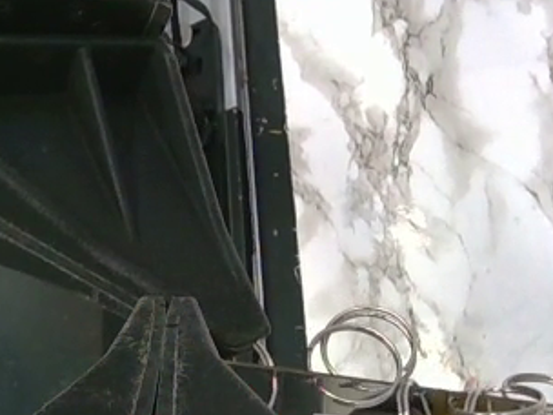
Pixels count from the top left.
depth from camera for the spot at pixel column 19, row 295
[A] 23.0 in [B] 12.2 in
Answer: [A]
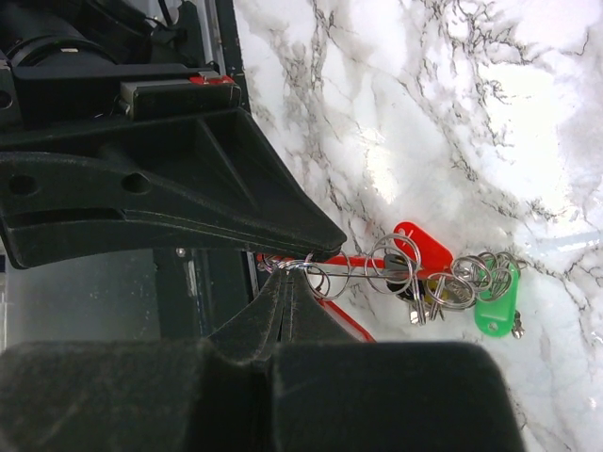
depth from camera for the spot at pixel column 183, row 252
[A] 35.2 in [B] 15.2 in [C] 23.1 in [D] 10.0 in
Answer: [B]
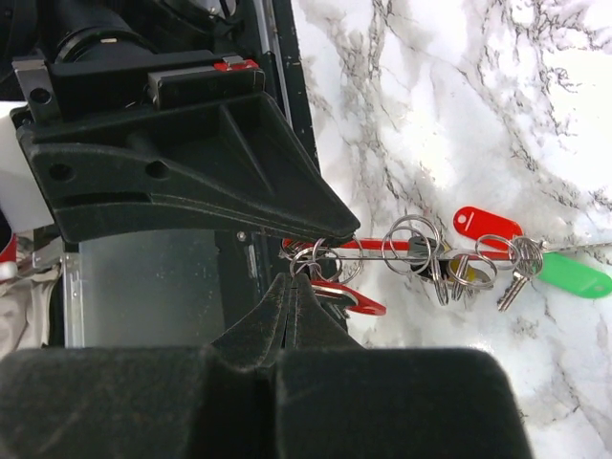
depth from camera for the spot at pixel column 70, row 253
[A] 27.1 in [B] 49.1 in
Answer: [A]
